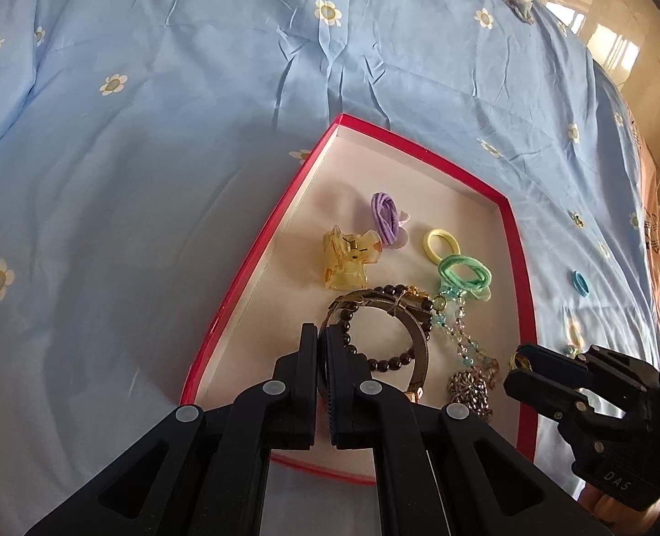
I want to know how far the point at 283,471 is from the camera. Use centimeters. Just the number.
11.5

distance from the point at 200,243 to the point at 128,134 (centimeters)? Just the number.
18.8

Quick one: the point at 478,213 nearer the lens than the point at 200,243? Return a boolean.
false

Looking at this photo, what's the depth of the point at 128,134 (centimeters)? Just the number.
21.8

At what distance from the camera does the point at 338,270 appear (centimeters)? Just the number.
16.6

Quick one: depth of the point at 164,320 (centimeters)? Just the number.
13.7

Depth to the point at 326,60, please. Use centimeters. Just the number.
32.2

